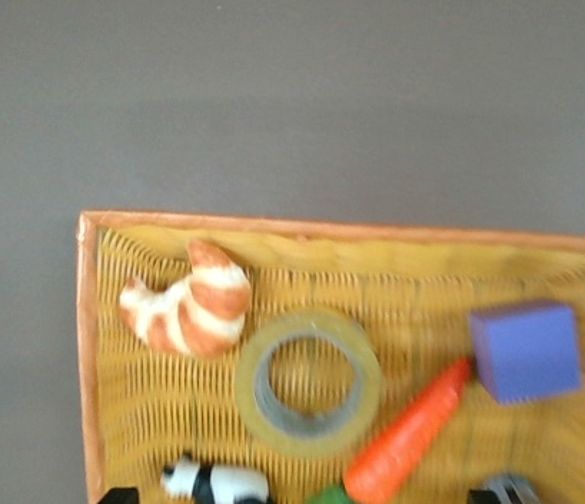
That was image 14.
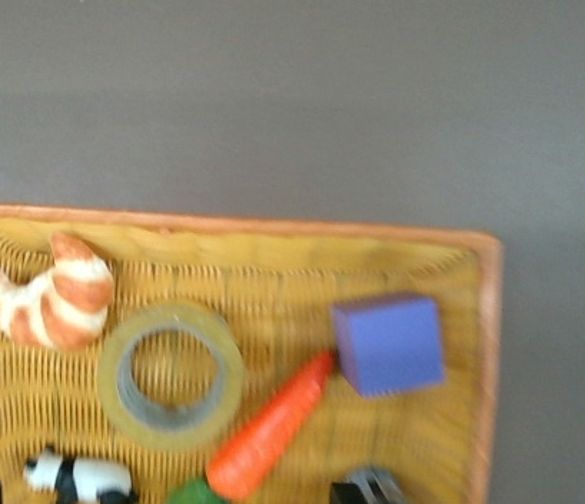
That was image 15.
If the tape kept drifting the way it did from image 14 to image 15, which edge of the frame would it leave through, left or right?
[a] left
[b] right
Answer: [a] left
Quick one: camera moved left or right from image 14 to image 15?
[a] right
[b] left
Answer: [a] right
